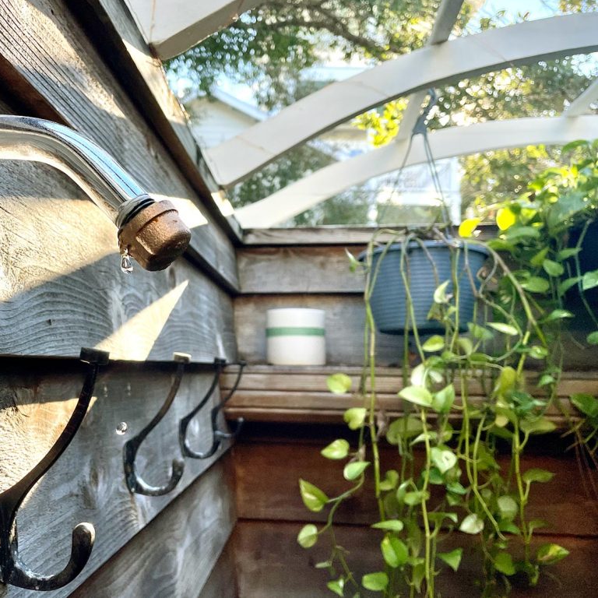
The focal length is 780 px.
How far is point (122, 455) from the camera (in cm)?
63.9
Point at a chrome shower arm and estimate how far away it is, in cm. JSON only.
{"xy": [10, 138], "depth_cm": 39.3}
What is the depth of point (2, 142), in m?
0.396
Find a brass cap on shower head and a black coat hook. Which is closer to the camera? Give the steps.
Brass cap on shower head: pixel (155, 236), depth ≈ 36.9 cm
Black coat hook: pixel (18, 492), depth ≈ 47.0 cm
Depths: 36.9 < 47.0
Closer to the camera: brass cap on shower head
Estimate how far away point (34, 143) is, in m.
0.391
